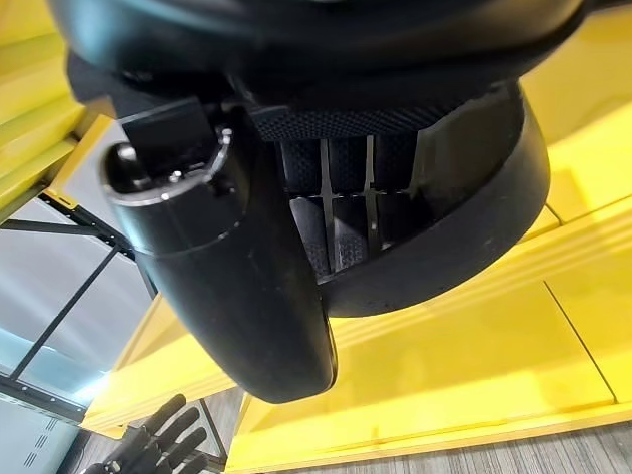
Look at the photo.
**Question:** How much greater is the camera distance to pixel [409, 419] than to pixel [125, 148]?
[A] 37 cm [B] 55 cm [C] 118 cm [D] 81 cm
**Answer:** B

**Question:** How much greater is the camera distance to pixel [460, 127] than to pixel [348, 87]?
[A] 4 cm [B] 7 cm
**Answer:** A

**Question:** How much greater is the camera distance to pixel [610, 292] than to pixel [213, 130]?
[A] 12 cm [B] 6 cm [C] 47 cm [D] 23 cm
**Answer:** C

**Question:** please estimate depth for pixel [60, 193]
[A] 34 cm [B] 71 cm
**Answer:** B

